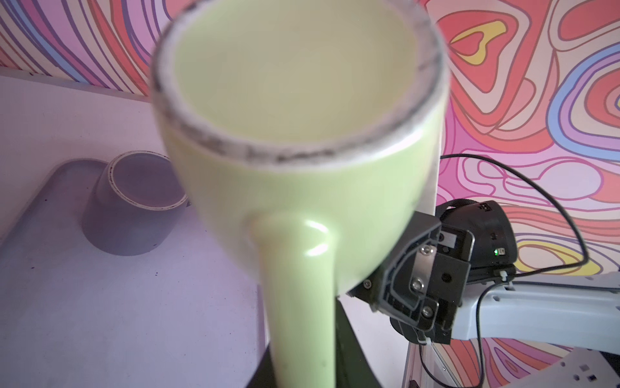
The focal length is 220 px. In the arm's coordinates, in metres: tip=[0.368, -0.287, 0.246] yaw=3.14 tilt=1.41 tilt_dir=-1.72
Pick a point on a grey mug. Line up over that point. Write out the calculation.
Grey mug: at (134, 208)
Where the gripper would land: below the image
Error right in the image ≈ -0.093 m
Error up in the image ≈ 0.113 m
Image right, in the arm's axes = (cos(yaw), sin(yaw)) = (cos(3.14), sin(3.14)) = (-1.000, 0.002)
Image up, in the arm's axes = (-sin(yaw), cos(yaw)) = (-0.002, -1.000)
Move = error right × image right + error up × image up = -0.093 × (-1.000, 0.002) + 0.113 × (-0.002, -1.000) = (0.093, -0.113) m
Target = tip + move = (0.368, -0.287) + (0.093, -0.113) = (0.461, -0.400) m
Distance to move = √(0.093² + (-0.113)²) = 0.146 m
Lined up to begin with (within 0.02 m)? 0.146 ≥ 0.02, so no
